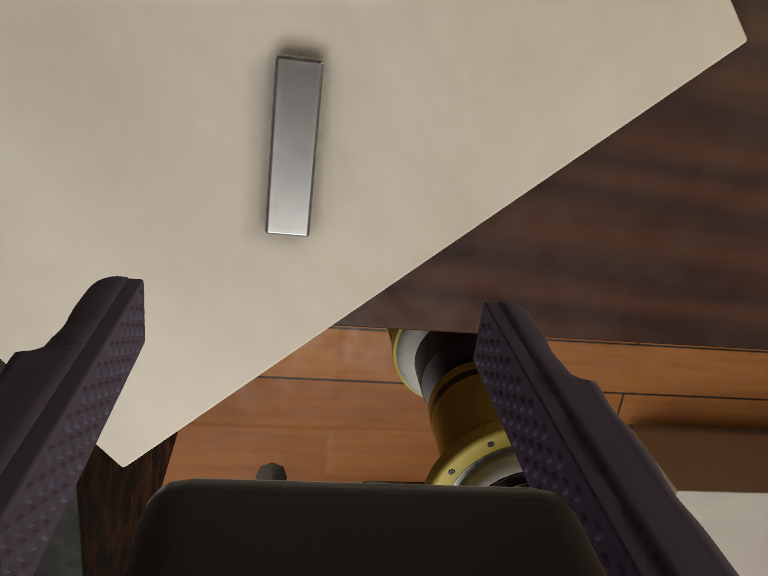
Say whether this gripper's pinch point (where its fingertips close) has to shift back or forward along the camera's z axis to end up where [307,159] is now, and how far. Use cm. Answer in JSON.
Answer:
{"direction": "forward", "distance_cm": 15.6}

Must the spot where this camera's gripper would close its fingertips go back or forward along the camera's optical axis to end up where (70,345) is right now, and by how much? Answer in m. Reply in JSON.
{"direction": "back", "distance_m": 0.043}

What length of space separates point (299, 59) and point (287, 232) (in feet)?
0.268

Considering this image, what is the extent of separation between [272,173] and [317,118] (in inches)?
1.33

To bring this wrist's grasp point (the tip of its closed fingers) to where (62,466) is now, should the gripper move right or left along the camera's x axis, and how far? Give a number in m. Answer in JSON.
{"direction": "left", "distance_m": 0.034}

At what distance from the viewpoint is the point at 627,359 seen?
160.2 centimetres

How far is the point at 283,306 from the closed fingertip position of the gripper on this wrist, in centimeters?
19.7

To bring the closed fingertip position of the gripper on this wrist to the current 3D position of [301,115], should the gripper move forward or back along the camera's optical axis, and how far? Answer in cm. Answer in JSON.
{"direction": "forward", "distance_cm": 14.8}

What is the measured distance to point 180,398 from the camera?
0.376m

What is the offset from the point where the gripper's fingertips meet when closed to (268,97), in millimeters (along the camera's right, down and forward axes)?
(-37, -97, 151)

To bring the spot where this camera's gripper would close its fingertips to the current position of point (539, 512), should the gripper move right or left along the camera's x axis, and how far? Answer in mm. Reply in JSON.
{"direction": "right", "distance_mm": 28}

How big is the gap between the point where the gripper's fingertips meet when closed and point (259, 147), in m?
0.182

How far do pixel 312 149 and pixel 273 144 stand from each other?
0.018 meters

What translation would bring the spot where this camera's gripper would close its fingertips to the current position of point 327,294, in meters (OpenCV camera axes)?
(-0.013, -0.005, 0.193)

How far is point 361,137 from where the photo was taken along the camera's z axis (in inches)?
13.01

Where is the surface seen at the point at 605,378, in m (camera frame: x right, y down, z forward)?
(0.524, 0.214, 1.617)

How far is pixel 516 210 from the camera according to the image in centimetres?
36.6

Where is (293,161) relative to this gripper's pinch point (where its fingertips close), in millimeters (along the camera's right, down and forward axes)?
(-26, -68, 156)

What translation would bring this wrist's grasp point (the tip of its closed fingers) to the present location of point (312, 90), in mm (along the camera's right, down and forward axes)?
(-16, -98, 144)

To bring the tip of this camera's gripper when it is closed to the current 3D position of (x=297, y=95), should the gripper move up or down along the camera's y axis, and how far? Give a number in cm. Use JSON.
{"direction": "up", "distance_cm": 9.6}
